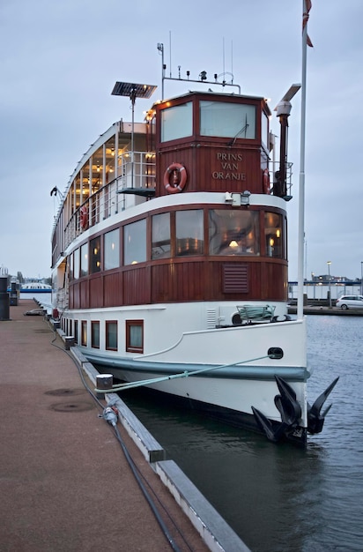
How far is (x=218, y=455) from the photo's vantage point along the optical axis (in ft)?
32.1

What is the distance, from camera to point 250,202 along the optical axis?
12.2 metres

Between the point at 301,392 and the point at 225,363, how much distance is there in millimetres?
1728

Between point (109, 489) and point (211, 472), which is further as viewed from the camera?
point (211, 472)

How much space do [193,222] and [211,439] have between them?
4936 millimetres

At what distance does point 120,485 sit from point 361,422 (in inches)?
391

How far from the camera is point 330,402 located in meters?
16.6

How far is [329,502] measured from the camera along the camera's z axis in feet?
26.3

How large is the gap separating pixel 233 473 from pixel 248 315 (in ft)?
12.1

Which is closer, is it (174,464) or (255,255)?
(174,464)

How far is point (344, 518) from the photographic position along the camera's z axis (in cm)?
753

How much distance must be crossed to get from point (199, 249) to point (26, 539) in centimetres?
832

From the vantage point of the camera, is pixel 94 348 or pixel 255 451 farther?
pixel 94 348

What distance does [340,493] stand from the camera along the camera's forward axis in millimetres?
8422

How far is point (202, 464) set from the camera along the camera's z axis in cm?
938

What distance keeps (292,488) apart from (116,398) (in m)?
3.37

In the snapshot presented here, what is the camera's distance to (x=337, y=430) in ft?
42.3

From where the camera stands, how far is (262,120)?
41.9 feet

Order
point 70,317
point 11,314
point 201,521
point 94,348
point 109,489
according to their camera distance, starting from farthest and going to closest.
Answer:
point 11,314 > point 70,317 > point 94,348 > point 109,489 > point 201,521

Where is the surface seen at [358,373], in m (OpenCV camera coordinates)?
(8.17, 4.50, 23.77)

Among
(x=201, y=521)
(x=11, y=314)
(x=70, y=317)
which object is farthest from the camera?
(x=11, y=314)

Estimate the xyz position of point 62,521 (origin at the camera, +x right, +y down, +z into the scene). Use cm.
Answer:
(-113, 234, 489)

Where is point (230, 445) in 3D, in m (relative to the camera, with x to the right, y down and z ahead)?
(0.97, 3.38, 10.23)
